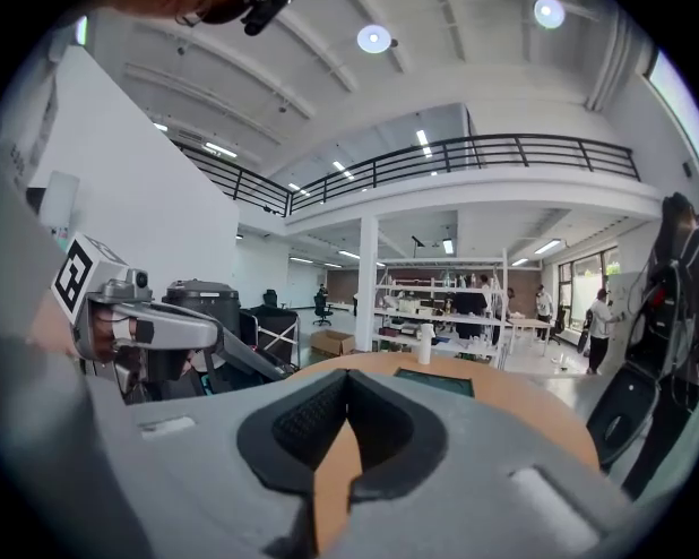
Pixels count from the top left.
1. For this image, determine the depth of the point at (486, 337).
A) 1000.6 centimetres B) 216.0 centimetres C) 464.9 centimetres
B
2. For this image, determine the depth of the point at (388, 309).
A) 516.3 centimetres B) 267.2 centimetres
B
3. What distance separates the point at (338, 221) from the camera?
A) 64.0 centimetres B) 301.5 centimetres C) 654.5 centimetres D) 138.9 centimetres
B
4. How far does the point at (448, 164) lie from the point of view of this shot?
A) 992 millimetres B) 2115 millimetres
B
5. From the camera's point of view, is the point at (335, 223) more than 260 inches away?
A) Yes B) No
B
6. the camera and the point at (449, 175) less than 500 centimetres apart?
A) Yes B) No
A
